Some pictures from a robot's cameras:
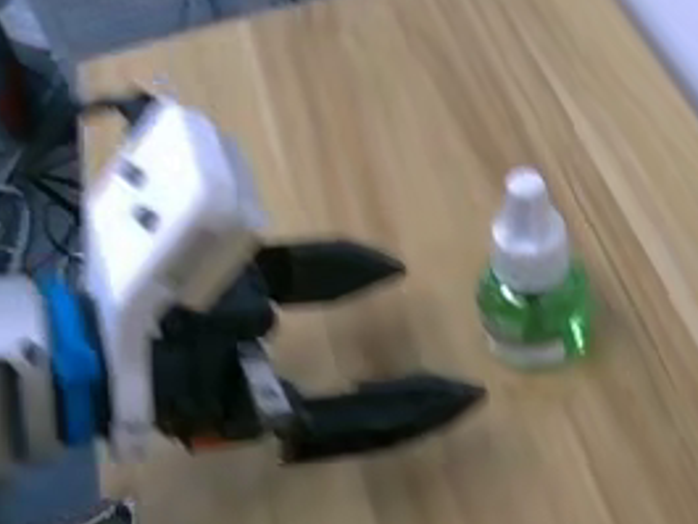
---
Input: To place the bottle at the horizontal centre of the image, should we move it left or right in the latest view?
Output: left
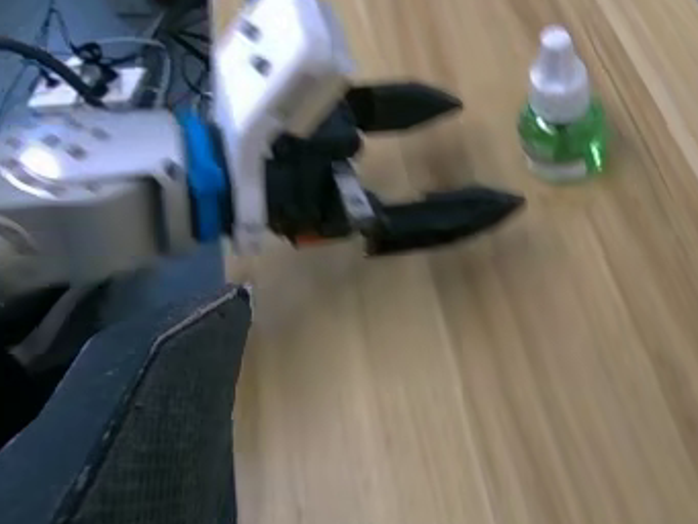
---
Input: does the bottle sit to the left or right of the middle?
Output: right
